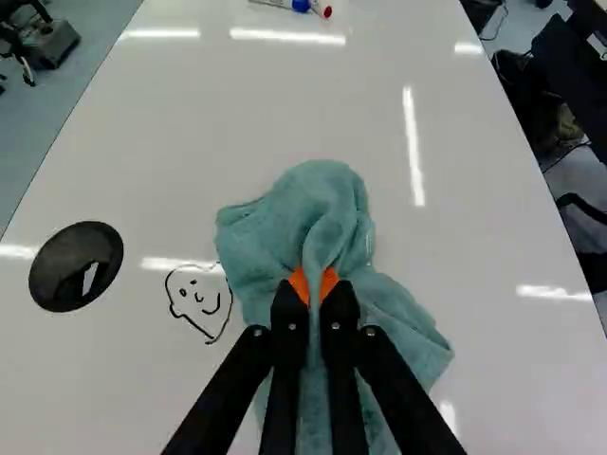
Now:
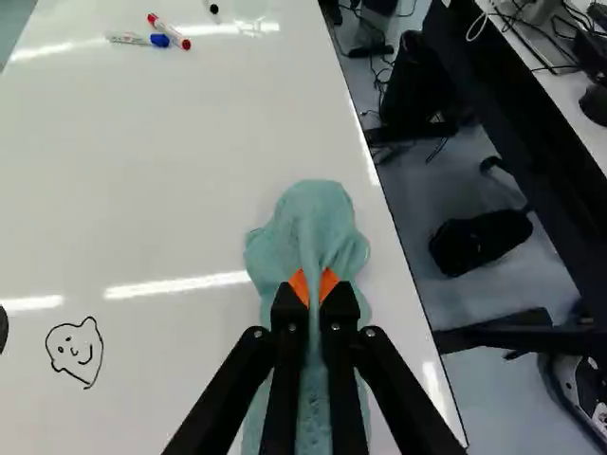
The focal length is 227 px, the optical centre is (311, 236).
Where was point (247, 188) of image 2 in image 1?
[392, 158]
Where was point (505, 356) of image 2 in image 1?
hidden
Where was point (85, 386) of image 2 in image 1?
[208, 340]
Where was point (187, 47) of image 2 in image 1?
[327, 15]
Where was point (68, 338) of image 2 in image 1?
[193, 282]
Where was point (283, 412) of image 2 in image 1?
on the gripper
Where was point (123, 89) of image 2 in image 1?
[262, 45]
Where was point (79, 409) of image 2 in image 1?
[196, 367]
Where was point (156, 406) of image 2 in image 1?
hidden
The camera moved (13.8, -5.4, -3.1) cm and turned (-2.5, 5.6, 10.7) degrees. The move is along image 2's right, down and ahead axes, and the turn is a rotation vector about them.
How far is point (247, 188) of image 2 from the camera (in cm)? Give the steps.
Same point in image 1: (392, 158)
Lens distortion: small
Corrected for the turn = (392, 158) rotated by (2.5, -5.6, -10.7) degrees = (353, 137)
Disparity in x = 353 - 247 = 106 px
Pixels from centre = 353 - 311 = 42 px
Depth = (focal length · move right - pixels from centre · move ahead) / disparity = (227 · 13.8 - 42 · (-3.1)) / 106 = (3132.6 - (-130.2)) / 106 = 3262.8 / 106 = 30.8 cm
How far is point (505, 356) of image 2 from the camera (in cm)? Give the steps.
Same point in image 1: hidden, so can't triangulate
Estimated depth ≈ 97.6 cm
